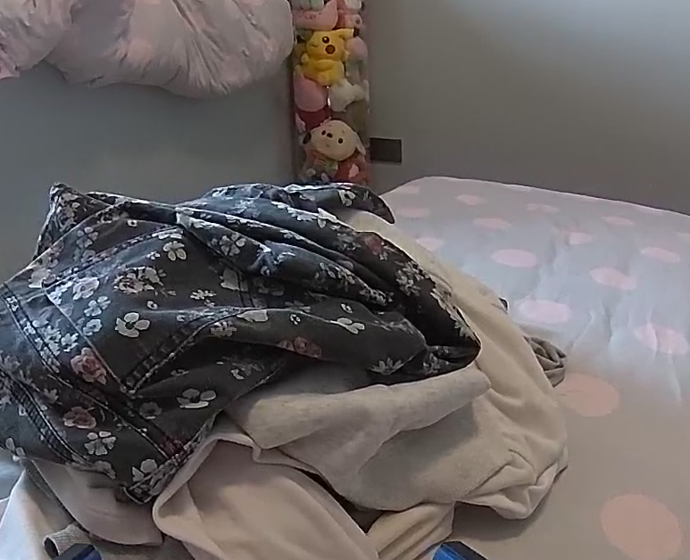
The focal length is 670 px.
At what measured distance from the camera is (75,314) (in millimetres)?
343

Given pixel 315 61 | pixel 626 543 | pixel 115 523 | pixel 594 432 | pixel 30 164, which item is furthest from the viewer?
pixel 315 61

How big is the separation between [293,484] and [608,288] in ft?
2.19

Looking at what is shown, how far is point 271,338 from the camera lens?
346 mm

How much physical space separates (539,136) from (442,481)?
71.08 inches

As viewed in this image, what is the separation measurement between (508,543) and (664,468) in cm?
19.2

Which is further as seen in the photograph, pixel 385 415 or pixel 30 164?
pixel 30 164

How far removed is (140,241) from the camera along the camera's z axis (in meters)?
0.41

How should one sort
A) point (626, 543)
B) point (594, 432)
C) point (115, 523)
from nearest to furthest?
point (115, 523) → point (626, 543) → point (594, 432)

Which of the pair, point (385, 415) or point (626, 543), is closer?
point (385, 415)

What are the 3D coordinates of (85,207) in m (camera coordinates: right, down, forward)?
(-0.179, -0.055, 0.436)

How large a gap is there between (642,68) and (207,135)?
1.30 m

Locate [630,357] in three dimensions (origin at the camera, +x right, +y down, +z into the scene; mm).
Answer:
(320, 75, 684)

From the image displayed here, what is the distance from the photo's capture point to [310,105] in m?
2.15

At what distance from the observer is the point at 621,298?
840 millimetres

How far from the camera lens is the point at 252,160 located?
2.07 m

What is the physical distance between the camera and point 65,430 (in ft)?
1.01

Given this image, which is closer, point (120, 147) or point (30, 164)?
point (30, 164)

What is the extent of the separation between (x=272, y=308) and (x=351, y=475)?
0.10 meters

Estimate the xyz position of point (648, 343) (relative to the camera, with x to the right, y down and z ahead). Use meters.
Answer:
(0.359, 0.062, 0.717)

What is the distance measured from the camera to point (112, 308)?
0.34 meters

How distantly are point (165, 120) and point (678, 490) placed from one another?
5.123 ft

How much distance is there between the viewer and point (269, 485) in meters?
0.33
